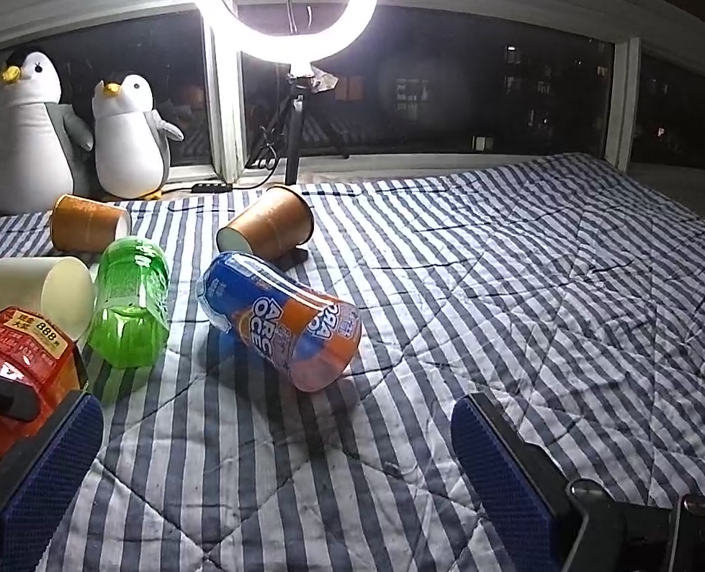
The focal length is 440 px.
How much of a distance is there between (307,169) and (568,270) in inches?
18.68

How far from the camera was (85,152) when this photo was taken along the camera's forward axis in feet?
2.04

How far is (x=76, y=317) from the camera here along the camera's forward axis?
1.085 feet

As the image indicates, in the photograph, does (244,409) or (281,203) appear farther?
(281,203)

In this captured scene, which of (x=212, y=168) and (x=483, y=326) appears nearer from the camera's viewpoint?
(x=483, y=326)

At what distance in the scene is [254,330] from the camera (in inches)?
11.75

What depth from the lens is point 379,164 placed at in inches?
32.02

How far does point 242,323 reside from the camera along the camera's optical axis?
0.31 metres

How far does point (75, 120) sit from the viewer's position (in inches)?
22.84

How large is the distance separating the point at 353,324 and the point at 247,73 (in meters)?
0.57

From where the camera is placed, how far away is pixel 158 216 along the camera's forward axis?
0.57m

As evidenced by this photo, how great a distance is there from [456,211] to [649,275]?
0.28 metres

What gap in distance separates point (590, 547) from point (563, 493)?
0.02 meters

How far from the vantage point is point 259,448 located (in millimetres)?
257

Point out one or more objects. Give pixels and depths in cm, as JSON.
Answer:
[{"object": "quilt", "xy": [490, 311], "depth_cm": 39.8}]

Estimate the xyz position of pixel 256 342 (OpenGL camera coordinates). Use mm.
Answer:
(-65, -39, -300)

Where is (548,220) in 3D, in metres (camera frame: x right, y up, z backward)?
(0.278, 0.087, -0.578)

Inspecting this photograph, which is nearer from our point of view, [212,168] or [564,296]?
[564,296]
